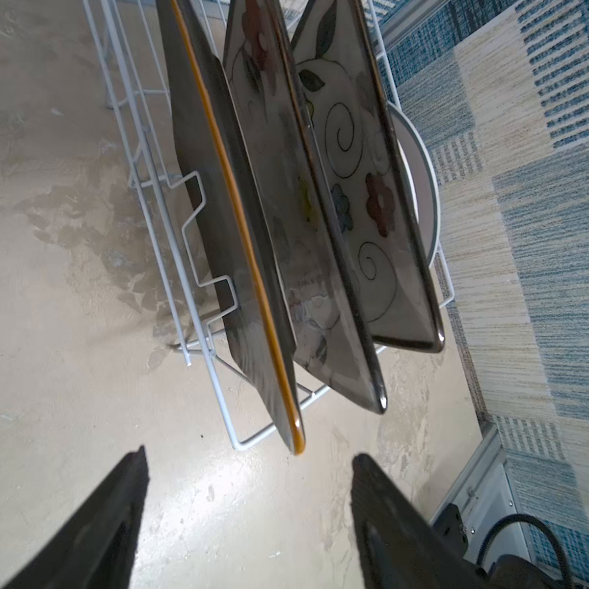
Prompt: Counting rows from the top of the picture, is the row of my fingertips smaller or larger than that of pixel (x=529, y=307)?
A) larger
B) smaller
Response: A) larger

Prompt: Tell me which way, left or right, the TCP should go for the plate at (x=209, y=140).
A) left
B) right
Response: A) left

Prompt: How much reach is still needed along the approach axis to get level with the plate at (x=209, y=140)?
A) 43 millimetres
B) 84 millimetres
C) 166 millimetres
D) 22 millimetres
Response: B) 84 millimetres

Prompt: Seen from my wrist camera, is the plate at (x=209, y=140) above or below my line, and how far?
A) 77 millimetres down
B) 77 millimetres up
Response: B) 77 millimetres up

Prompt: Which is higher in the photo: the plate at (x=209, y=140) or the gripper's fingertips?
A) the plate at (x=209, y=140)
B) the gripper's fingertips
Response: A) the plate at (x=209, y=140)

